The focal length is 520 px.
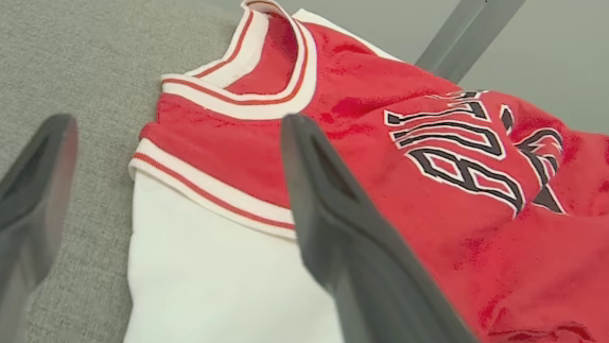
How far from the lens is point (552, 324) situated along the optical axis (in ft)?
0.89

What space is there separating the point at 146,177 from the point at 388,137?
0.526ft

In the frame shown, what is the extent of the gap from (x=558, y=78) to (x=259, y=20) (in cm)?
60.7

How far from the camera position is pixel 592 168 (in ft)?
1.35

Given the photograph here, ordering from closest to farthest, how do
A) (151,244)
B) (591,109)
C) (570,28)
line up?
(151,244), (570,28), (591,109)

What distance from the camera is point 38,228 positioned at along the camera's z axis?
0.07m

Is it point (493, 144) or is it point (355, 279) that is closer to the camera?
point (355, 279)

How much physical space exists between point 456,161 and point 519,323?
0.09m

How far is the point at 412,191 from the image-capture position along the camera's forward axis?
28.1 cm

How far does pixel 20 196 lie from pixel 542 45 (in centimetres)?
84.5

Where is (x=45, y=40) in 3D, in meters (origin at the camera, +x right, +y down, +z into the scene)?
(-0.144, -0.073, 0.265)

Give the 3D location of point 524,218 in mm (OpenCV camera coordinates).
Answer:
(117, 24, 331)

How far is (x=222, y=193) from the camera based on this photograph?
9.37 inches

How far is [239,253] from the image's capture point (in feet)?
0.73

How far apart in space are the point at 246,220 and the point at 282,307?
1.69 inches

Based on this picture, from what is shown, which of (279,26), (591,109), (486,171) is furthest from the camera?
(591,109)

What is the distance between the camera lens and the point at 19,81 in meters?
0.23

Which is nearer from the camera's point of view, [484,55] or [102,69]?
[102,69]

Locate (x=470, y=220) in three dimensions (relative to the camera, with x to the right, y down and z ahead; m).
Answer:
(0.076, 0.022, 0.282)

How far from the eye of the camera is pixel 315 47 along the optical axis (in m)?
0.37

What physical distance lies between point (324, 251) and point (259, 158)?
174 mm

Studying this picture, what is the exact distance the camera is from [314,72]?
0.36 metres

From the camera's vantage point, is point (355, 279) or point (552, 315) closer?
point (355, 279)
